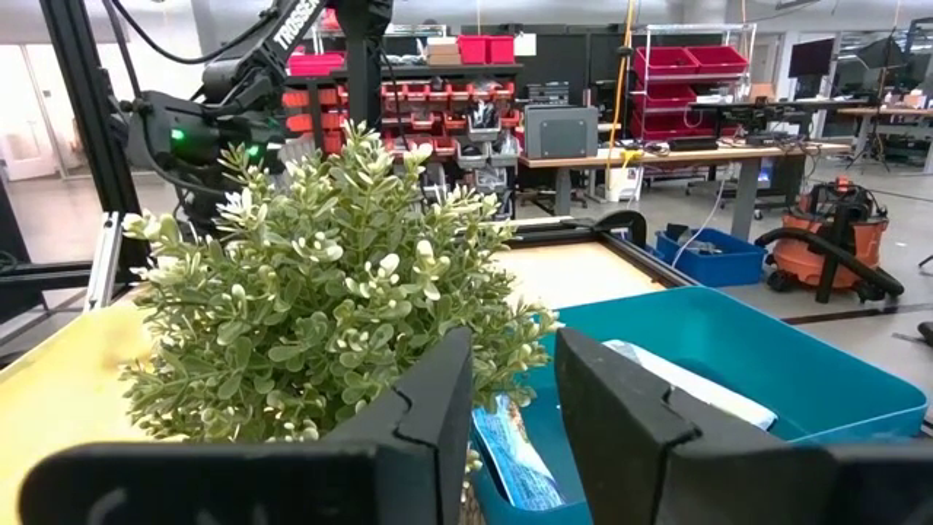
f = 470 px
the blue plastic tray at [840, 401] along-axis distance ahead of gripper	16 cm
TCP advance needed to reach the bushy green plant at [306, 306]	6 cm
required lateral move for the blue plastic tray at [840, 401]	right
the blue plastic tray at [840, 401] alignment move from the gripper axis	right: 23 cm, down: 14 cm
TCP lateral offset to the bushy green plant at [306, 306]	left: 7 cm
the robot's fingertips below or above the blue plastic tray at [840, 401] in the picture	above
